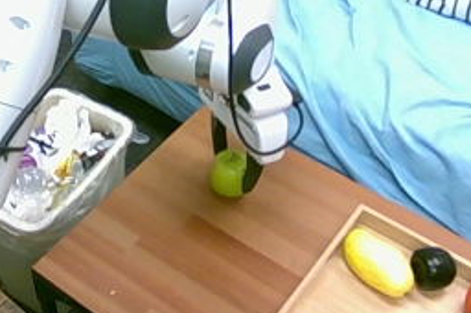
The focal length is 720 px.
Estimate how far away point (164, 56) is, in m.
0.925
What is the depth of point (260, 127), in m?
0.995
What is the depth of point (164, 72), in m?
0.942
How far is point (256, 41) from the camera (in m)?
0.897
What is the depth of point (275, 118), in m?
1.001
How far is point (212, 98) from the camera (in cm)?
113.1
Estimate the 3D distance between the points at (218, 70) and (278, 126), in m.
0.155
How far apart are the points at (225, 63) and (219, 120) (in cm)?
26.1
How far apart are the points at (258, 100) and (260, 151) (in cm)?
7.8
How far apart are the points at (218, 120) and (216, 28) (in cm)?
27.2
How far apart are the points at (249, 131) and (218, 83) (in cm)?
15.1
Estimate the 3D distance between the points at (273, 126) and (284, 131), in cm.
2.1
